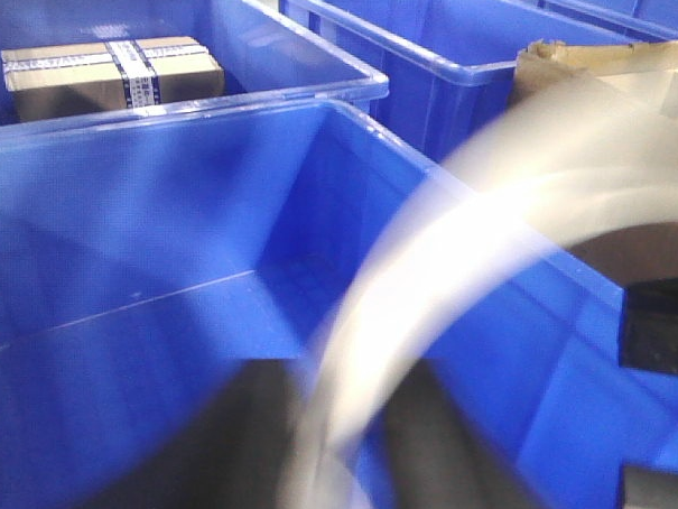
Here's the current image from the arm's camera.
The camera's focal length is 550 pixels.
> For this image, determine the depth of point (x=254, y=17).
Approximately 27.9 inches
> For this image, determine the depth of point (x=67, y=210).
Approximately 15.9 inches
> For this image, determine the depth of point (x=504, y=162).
Approximately 24.7 inches
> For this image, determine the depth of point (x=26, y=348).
Approximately 17.1 inches
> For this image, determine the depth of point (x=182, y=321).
Approximately 18.6 inches
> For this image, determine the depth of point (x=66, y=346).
Approximately 17.3 inches
